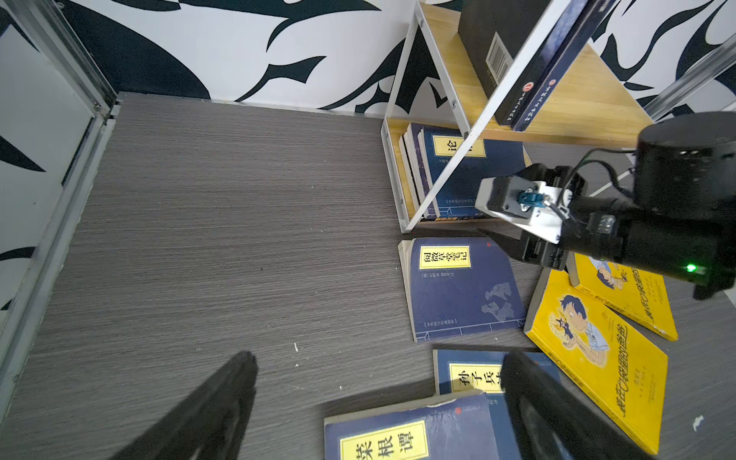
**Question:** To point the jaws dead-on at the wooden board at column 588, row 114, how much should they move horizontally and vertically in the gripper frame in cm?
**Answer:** Right 24.9 cm, then up 5.7 cm

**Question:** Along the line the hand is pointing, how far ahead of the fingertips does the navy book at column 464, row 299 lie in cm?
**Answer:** 22.0 cm

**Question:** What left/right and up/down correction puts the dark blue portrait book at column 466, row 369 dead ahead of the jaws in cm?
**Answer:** Right 11.6 cm, then down 21.8 cm

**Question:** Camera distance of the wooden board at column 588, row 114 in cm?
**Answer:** 29.8 cm

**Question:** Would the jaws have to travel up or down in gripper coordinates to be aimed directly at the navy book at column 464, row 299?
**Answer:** Down

